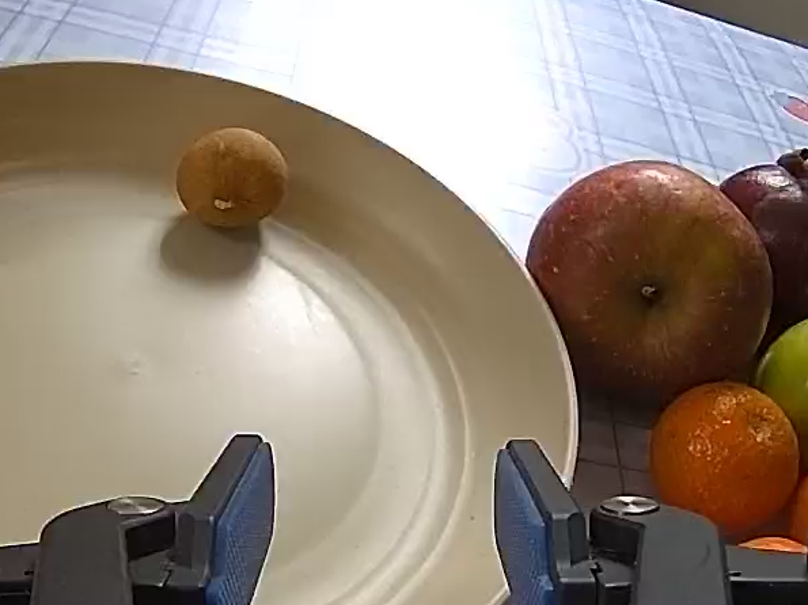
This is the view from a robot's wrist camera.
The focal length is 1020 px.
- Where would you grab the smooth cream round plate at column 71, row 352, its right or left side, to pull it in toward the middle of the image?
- Right
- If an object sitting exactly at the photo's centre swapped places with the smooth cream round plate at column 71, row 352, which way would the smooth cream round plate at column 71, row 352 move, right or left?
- Right
